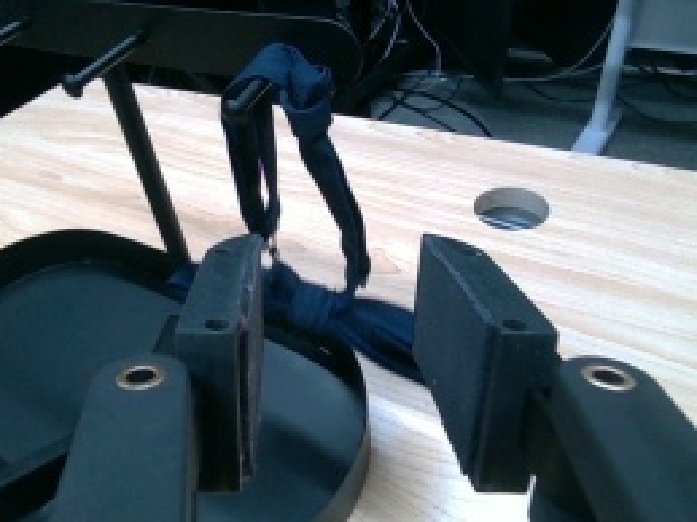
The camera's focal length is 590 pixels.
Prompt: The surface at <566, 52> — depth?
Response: About 1883 millimetres.

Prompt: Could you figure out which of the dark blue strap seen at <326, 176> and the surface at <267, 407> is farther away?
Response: The surface at <267, 407>.

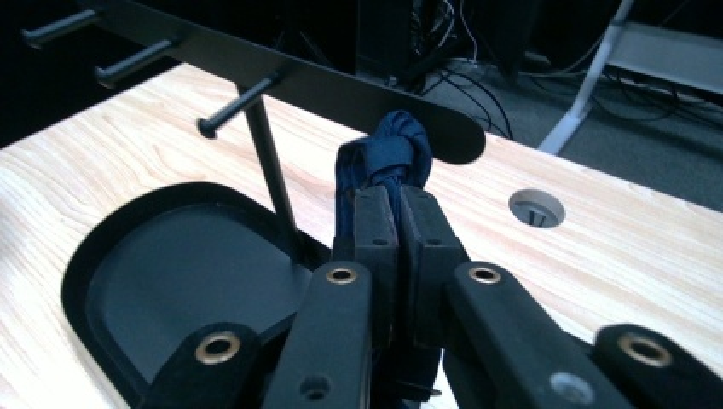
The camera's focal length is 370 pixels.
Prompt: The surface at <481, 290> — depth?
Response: About 67 millimetres.

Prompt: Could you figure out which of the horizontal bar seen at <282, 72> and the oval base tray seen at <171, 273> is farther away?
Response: The oval base tray.

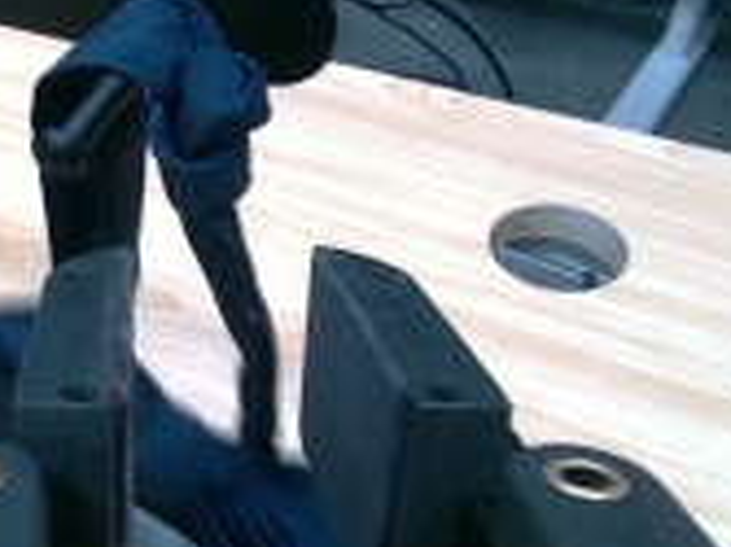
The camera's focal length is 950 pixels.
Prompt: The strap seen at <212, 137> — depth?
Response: About 134 millimetres.

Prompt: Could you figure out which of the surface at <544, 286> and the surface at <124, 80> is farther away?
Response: The surface at <544, 286>.

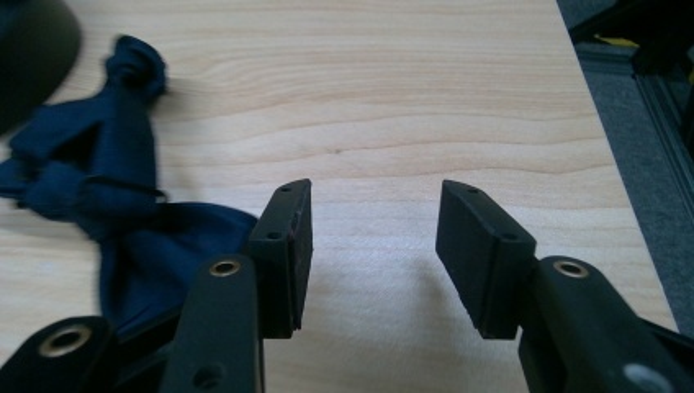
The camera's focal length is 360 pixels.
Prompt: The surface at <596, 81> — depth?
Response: About 1180 millimetres.

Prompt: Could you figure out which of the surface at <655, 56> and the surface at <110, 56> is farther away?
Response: The surface at <655, 56>.

